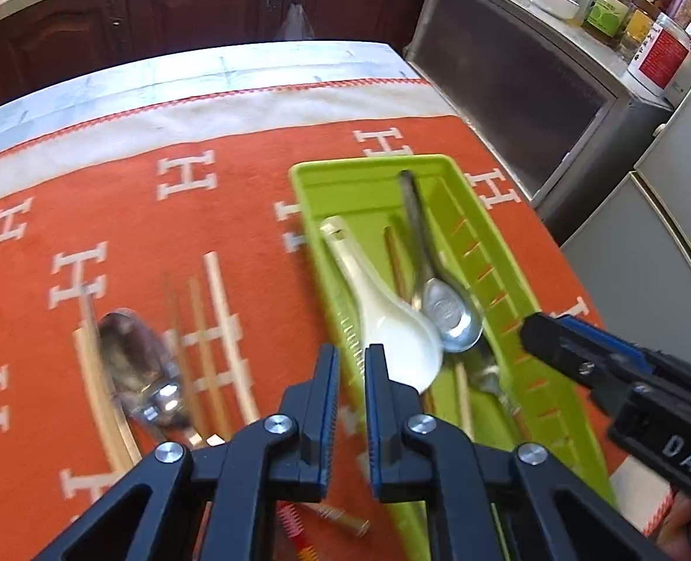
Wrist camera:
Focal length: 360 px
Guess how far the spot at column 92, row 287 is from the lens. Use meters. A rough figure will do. That's 0.19 m.
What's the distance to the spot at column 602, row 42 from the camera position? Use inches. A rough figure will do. I'd say 20 in.
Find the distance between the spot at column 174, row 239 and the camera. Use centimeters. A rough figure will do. I'd estimate 22 cm.
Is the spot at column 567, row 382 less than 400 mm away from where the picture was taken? Yes.
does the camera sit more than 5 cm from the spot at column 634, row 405 Yes.
